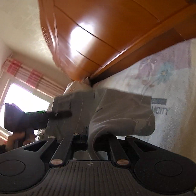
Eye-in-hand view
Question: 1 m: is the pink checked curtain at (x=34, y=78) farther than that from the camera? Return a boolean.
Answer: true

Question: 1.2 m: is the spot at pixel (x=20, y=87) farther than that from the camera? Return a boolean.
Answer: true

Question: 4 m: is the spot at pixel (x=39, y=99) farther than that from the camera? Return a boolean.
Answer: false

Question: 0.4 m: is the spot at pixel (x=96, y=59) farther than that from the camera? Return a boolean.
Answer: true

